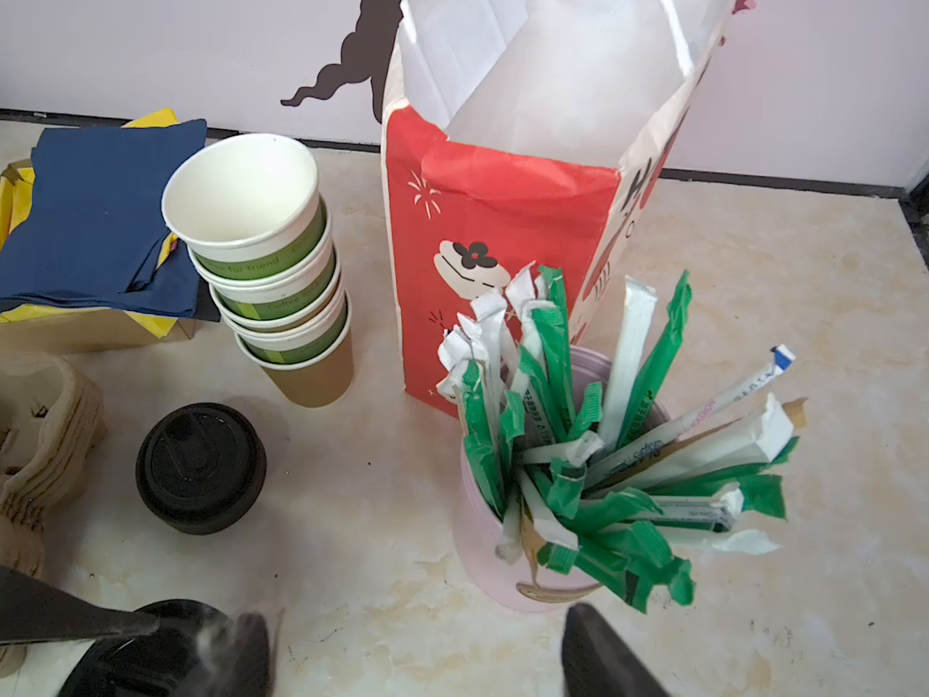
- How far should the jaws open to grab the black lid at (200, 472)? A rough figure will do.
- Around 9 centimeters
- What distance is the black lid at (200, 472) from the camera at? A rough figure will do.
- Around 36 centimeters
